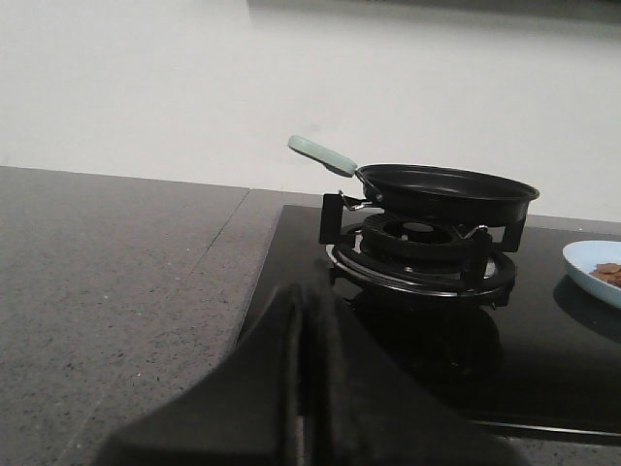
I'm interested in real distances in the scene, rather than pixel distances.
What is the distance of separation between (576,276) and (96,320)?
40.3 centimetres

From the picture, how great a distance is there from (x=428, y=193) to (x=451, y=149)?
0.365 meters

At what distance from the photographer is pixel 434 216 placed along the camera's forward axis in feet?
1.306

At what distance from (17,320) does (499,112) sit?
65.0cm

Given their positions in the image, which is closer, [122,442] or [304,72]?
[122,442]

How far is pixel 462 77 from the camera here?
0.694m

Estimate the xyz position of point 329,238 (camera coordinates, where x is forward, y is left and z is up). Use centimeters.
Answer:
(46.2, -1.8, -2.6)

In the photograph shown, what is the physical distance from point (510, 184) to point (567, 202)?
0.335 meters

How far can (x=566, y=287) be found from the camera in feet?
1.493

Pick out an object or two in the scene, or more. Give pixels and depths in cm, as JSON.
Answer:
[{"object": "pale-green handle", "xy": [321, 154], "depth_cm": 39.5}]

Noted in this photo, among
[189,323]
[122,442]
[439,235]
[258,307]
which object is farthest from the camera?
[439,235]

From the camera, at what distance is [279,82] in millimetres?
702

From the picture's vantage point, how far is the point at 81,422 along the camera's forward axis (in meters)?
0.237

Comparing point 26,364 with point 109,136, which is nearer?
point 26,364

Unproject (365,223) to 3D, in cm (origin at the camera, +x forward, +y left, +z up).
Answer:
(46.8, -5.3, -1.2)

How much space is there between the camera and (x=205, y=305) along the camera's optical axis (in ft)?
1.194

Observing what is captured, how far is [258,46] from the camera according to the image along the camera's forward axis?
2.254ft

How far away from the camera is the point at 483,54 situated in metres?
0.684
